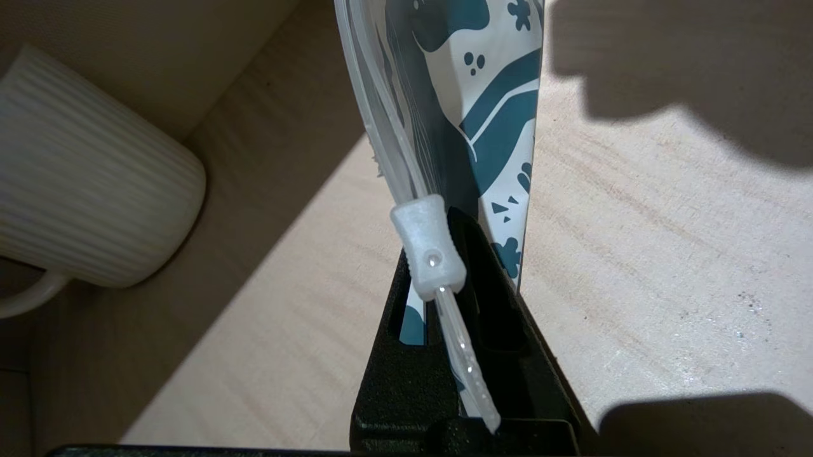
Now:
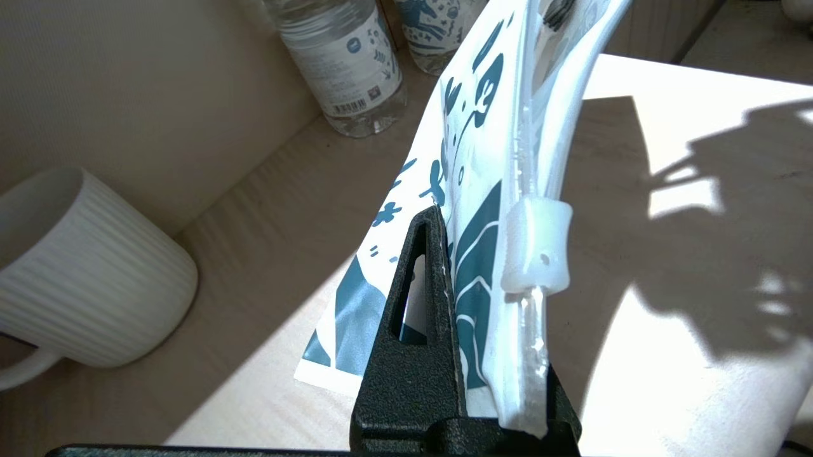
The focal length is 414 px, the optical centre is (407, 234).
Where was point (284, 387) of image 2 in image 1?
[308, 285]
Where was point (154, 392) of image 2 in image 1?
[171, 308]
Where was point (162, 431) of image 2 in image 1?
[180, 350]
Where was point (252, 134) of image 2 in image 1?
[247, 2]
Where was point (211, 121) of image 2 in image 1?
out of view
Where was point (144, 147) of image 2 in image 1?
[116, 26]
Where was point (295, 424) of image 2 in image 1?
[326, 329]
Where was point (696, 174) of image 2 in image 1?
out of view
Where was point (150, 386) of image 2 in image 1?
[166, 302]
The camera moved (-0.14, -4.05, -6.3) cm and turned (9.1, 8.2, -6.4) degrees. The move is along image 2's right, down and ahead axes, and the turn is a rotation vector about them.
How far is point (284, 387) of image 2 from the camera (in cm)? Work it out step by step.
In image 1: (308, 285)
Lens distortion: small
Corrected for the turn = (308, 285) rotated by (-9.1, -8.2, 6.4) degrees = (229, 342)
Parallax in x = 229 − 284 = -55 px
Pixels from centre = 229 − 407 = -178 px
Depth = (focal length × move right − pixels from centre × move ahead) / parallax = (414 × (-0.14) − (-178) × (-6.3)) / (-55) = (-57.96 − 1121.4) / (-55) = -1179.36 / (-55) = 21.4 cm
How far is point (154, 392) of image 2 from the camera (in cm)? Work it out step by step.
In image 1: (171, 308)
Lens distortion: small
Corrected for the turn = (171, 308) rotated by (-9.1, -8.2, 6.4) degrees = (61, 355)
Parallax in x = 61 − 154 = -93 px
Pixels from centre = 61 − 407 = -346 px
Depth = (focal length × move right − pixels from centre × move ahead) / parallax = (414 × (-0.14) − (-346) × (-6.3)) / (-93) = (-57.96 − 2179.8) / (-93) = -2237.76 / (-93) = 24.1 cm
